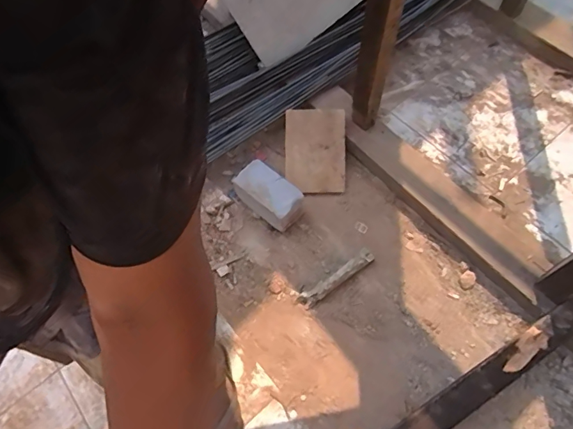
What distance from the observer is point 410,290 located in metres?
1.185

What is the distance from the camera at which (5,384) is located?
3.770ft

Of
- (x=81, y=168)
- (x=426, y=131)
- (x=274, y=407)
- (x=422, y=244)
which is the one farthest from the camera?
(x=426, y=131)

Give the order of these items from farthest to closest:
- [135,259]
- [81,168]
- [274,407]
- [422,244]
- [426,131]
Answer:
[426,131], [422,244], [274,407], [135,259], [81,168]

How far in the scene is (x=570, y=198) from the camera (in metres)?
1.266

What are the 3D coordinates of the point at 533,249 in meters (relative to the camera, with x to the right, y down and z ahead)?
(0.628, 0.085, 1.176)

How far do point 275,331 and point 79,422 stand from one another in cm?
51.3

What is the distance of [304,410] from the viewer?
1085 millimetres

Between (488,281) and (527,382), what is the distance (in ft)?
0.780

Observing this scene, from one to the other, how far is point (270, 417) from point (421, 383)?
1.183 feet

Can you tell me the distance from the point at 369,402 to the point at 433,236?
45.6 cm

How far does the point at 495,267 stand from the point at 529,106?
1.921 ft

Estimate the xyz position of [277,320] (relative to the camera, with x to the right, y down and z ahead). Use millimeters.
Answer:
(-23, 269, 1184)

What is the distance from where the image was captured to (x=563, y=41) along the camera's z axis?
1.380 metres

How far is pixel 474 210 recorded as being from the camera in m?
1.216

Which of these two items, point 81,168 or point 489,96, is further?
point 489,96

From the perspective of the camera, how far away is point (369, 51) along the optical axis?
1.030 metres

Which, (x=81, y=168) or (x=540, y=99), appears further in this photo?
(x=540, y=99)

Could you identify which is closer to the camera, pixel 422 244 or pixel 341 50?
pixel 422 244

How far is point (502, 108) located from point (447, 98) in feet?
0.549

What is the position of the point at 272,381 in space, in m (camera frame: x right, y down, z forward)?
(-0.036, 0.395, 1.112)

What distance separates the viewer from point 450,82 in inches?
56.32

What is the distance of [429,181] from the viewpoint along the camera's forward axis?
1257 millimetres
